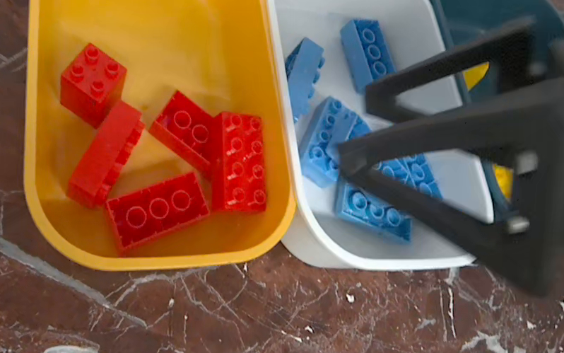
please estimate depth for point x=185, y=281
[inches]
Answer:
12.8 in
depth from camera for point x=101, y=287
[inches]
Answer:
11.8 in
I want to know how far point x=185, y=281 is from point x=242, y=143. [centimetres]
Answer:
9.7 cm
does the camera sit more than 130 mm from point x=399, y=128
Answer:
Yes
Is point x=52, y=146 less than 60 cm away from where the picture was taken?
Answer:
Yes
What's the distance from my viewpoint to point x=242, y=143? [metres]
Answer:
0.323 m
